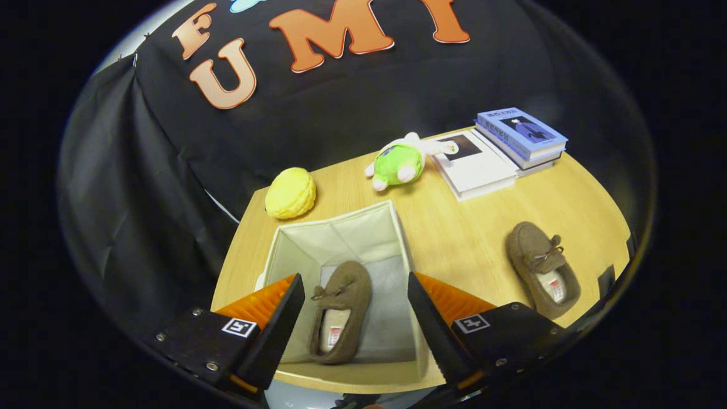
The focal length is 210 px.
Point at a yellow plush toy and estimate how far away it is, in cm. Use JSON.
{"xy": [291, 189], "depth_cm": 51.7}
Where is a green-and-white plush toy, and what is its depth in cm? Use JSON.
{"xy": [397, 166], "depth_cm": 43.9}
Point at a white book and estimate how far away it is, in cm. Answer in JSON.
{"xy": [478, 170], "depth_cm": 42.0}
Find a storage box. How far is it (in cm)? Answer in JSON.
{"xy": [362, 236], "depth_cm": 31.0}
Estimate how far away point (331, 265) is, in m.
0.391
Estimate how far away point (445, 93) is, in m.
0.602
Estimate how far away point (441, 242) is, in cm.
36.1
